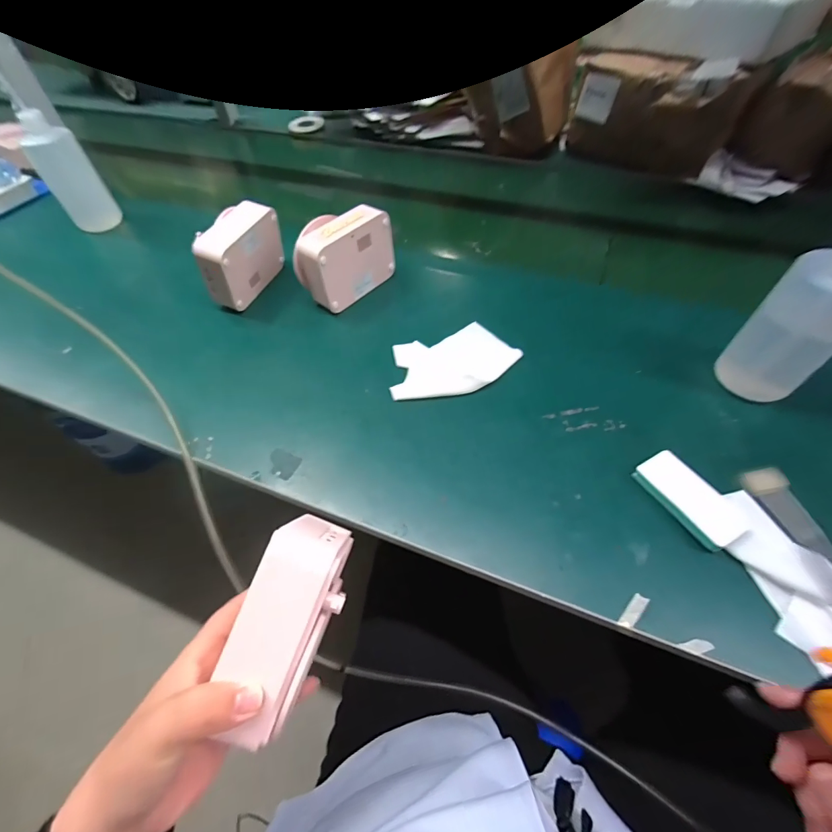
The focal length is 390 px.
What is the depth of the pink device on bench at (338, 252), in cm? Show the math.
Opposite edges: (343, 213), (343, 311)
True size ~ 13.8 cm
Size in pixels = 311 - 213 = 98 px
Depth = focal length * true size / size in pixels = 390 * 13.8 / 98 = 54.9 cm
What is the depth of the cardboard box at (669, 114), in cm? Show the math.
Opposite edges: (581, 57), (772, 73)
True size ~ 34.9 cm
Size in pixels = sqrt((772 - 581)**2 + (73 - 57)**2) = 192 px
Depth = focal length * true size / size in pixels = 390 * 34.9 / 192 = 70.9 cm
